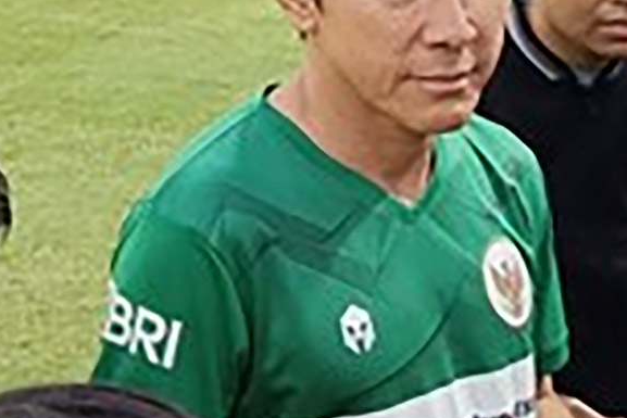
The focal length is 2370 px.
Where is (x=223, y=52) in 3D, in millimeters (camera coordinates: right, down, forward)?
(-357, -619, 9365)

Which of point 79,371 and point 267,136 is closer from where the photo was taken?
point 267,136

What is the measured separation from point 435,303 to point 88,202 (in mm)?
4963

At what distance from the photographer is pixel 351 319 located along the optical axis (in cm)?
237

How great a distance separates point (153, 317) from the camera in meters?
2.30

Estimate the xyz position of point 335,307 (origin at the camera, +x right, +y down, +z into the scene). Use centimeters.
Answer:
(2, 10, 237)

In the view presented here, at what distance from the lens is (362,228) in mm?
2424

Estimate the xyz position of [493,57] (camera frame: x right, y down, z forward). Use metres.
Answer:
(0.19, -0.16, 2.50)

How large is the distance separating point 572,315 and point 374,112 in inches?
42.5

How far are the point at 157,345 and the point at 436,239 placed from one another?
35 cm

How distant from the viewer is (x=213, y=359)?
2292 millimetres

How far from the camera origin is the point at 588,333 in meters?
3.46

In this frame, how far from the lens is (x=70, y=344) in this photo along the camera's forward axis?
6131 mm

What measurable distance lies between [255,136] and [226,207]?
0.37 feet

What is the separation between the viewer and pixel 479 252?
250cm

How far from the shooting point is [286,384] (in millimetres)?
2353

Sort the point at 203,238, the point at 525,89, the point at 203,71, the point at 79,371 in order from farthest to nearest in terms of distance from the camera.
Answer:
1. the point at 203,71
2. the point at 79,371
3. the point at 525,89
4. the point at 203,238

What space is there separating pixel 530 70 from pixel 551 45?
61 millimetres

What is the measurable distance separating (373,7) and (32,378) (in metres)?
3.62

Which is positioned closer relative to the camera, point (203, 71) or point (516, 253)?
point (516, 253)

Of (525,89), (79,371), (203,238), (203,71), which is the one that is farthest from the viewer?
(203,71)

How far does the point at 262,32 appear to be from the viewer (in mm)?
9721

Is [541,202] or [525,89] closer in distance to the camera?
[541,202]
